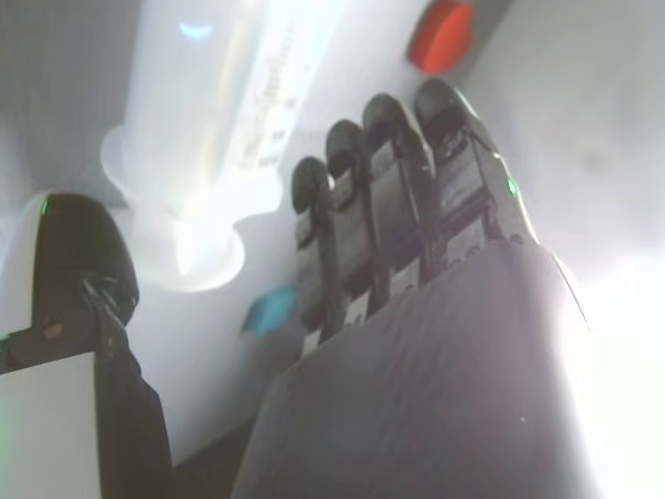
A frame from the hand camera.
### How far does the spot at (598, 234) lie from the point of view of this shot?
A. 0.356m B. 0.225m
A.

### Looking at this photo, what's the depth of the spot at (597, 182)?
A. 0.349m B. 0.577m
A.

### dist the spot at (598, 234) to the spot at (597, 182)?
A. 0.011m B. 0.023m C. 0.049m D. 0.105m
C.

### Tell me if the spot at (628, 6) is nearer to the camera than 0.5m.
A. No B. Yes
B.

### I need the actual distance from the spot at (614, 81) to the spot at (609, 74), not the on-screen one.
0.008m

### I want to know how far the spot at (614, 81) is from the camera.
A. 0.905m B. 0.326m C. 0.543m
B.

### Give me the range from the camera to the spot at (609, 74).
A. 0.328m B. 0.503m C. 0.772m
A.

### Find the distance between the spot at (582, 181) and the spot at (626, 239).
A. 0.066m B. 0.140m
A.

